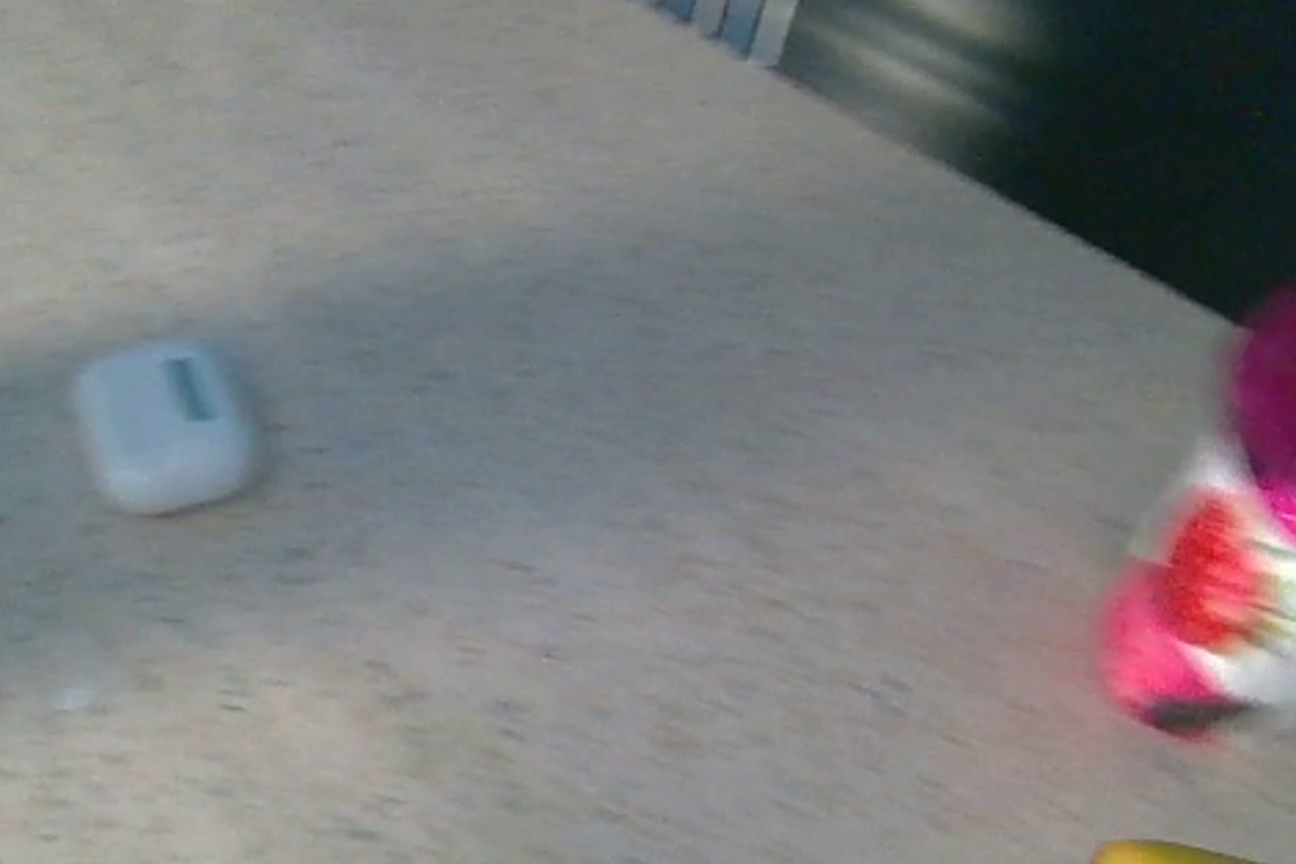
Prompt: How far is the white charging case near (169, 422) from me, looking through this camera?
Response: 12.0 in

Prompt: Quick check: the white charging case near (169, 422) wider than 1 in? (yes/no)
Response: Yes

